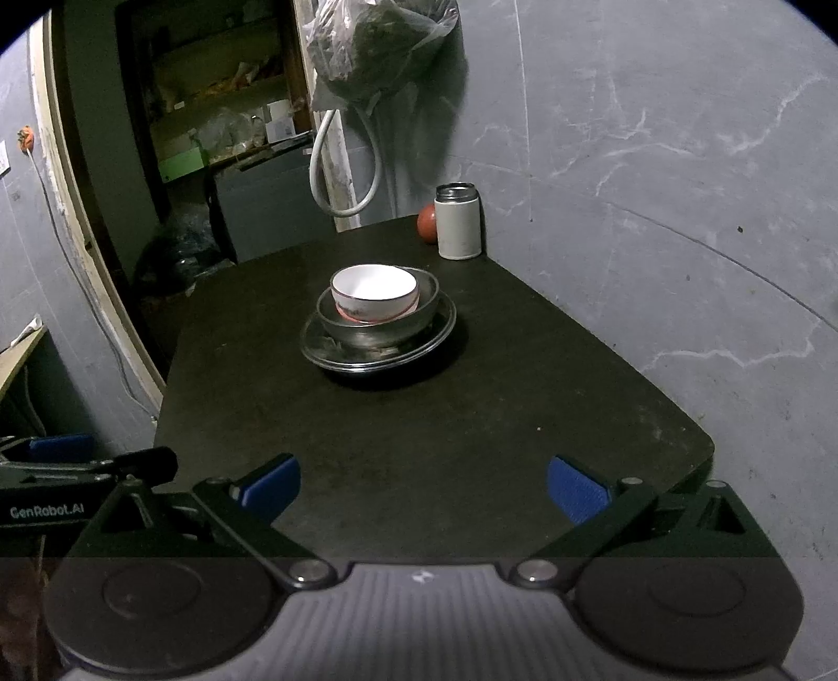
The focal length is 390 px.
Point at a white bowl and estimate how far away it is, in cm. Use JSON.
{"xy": [367, 292], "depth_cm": 38.1}
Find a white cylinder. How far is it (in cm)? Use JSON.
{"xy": [458, 201], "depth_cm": 51.5}
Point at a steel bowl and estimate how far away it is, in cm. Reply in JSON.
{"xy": [379, 334], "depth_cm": 35.1}
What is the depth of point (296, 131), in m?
1.76
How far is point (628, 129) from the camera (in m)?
0.25
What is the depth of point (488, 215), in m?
0.53
